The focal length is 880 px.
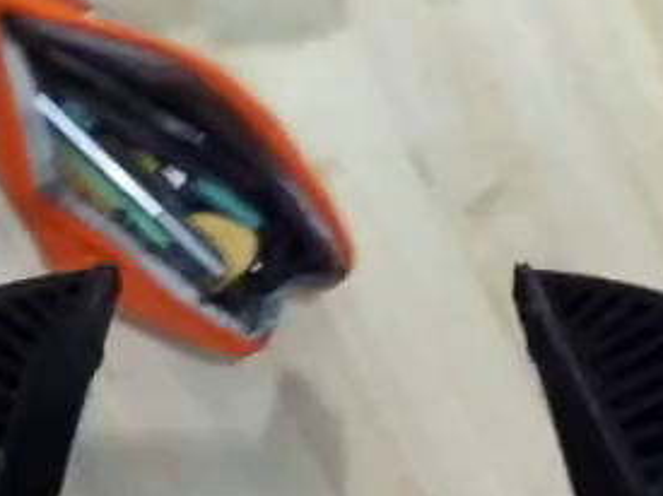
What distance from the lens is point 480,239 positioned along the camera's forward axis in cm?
53.3

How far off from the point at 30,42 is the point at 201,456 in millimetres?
225

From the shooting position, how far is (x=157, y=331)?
0.462 metres

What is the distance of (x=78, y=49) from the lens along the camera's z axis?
378 mm

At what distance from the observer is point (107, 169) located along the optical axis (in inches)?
16.91

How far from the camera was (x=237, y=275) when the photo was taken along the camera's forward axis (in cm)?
44.5

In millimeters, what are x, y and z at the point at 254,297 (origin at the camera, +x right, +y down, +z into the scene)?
(-39, 25, 443)

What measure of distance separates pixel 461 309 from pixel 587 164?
5.14 inches

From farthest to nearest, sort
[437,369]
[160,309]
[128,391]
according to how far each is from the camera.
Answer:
1. [437,369]
2. [128,391]
3. [160,309]

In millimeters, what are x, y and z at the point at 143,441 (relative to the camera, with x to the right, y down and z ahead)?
(-96, 99, 453)

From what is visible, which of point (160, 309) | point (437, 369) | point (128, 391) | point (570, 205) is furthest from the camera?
point (570, 205)

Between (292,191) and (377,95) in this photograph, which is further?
(377,95)

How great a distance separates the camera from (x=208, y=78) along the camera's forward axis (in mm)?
376

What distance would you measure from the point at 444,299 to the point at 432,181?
0.231 feet

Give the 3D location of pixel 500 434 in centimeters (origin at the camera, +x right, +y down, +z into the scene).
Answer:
(9.8, 10.9, 52.2)

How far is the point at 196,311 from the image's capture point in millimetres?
394

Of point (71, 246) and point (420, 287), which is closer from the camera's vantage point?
point (71, 246)

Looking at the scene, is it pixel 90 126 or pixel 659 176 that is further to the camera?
pixel 659 176

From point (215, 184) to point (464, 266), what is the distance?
167 millimetres

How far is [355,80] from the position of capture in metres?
0.516

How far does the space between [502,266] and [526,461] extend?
0.377ft

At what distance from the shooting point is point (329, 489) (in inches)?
19.04

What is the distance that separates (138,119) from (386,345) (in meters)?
0.188
